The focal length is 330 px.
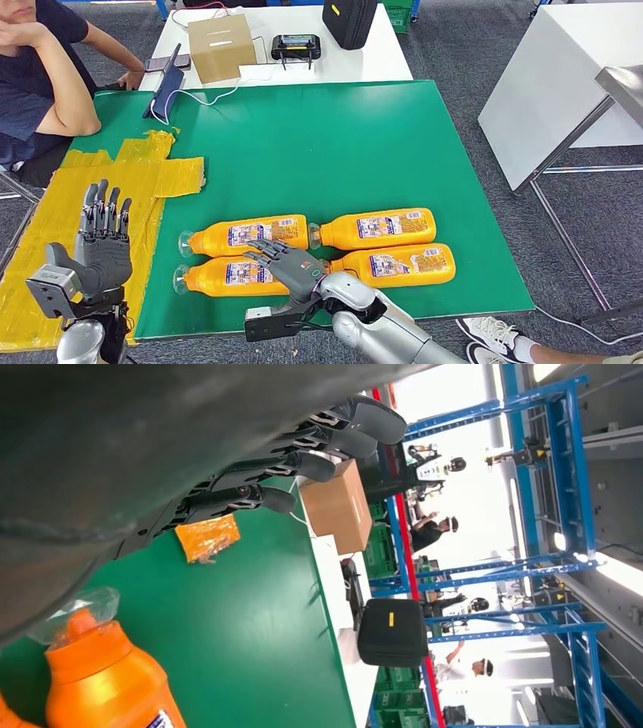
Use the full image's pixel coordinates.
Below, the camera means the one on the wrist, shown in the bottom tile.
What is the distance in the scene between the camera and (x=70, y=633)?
0.802 ft

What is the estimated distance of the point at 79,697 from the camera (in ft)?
0.773

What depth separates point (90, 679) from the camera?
0.240m

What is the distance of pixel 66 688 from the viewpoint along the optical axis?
23.6 cm

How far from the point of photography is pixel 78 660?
0.239 meters
